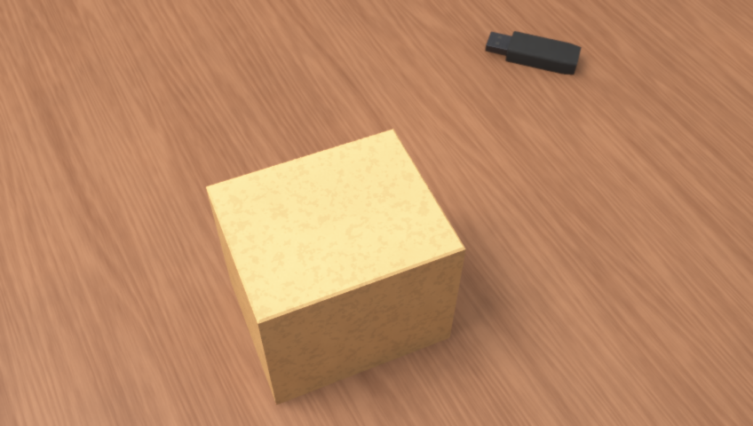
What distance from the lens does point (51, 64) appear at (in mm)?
415

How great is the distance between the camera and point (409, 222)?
0.272 m

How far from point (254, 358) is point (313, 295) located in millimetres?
72

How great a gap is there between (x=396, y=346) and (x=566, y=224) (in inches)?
4.14

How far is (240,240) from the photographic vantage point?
0.874 ft

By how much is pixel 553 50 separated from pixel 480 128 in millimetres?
64

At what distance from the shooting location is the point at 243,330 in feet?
1.048

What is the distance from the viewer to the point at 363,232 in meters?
0.269

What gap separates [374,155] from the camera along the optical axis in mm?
290

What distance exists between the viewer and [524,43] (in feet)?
1.361

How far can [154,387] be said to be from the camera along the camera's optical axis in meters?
0.304

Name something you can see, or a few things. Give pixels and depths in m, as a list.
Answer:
- box [337,262]: 0.261 m

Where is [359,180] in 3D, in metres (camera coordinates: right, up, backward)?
(-0.006, 0.012, -0.283)

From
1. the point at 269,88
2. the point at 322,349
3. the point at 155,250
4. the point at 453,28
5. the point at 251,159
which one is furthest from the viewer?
the point at 453,28

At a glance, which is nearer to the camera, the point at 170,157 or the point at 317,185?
the point at 317,185

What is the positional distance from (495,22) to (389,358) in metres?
0.220

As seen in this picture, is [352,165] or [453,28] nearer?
[352,165]

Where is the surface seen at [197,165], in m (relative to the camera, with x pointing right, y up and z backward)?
(-0.086, 0.023, -0.373)
